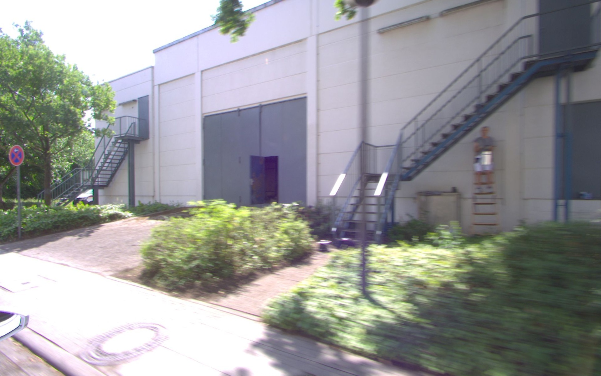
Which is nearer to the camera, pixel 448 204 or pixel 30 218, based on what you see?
pixel 448 204

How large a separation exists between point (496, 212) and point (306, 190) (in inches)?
238

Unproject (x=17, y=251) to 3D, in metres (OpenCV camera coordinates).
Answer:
(-7.17, 1.40, 7.78)

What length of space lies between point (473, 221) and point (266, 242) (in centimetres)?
618

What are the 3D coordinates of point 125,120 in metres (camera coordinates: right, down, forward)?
(-10.25, -4.15, 18.03)

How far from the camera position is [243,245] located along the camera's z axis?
5.86m

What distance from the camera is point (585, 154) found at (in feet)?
24.3

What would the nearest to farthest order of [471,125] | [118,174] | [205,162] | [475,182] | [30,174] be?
[471,125], [475,182], [205,162], [118,174], [30,174]

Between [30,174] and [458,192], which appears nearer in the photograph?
[458,192]

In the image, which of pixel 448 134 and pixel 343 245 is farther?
pixel 448 134

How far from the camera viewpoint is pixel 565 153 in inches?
299

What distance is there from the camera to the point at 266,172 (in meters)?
15.3

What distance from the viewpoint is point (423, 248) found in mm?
6057

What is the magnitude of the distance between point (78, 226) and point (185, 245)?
7.80m

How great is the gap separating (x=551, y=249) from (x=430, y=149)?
6.82 meters

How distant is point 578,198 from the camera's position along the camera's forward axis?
7.47m

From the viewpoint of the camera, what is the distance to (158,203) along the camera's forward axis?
14950 millimetres

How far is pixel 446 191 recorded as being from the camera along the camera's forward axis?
29.7 feet

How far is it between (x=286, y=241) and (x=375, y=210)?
4702 mm

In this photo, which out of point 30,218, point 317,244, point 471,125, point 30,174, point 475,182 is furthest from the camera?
point 30,174

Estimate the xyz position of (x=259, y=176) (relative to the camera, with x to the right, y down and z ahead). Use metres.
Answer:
(-1.66, -0.67, 12.48)

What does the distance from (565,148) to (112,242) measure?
1168cm

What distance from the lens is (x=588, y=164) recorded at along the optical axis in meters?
7.38
